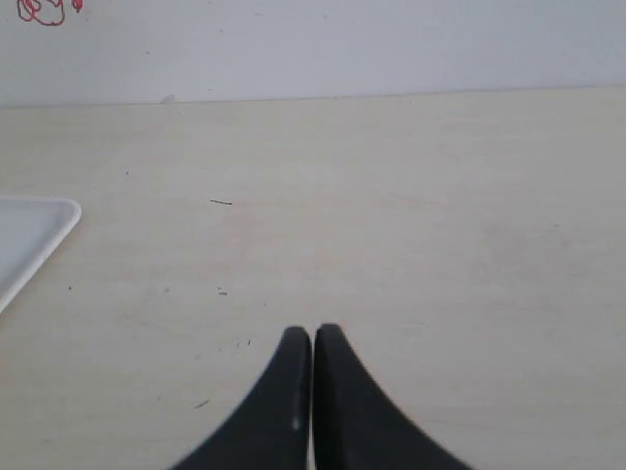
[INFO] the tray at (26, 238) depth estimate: 18 inches.
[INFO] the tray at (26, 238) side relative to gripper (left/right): Left.
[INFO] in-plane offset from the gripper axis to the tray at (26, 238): Left 10 inches, down 4 inches.
